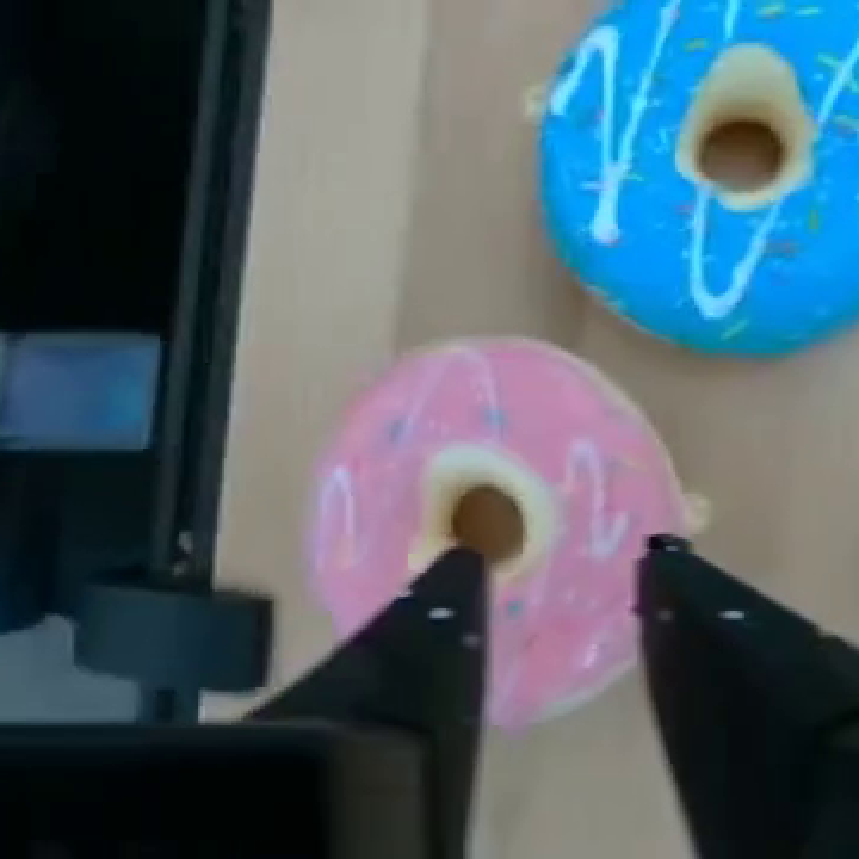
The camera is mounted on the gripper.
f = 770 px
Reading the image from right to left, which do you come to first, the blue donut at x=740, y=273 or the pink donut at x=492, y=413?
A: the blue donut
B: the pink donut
A
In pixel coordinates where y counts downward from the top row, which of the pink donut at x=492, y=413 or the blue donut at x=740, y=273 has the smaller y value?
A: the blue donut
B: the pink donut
A
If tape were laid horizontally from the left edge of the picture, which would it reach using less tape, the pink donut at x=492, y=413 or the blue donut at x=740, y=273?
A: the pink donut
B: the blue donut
A
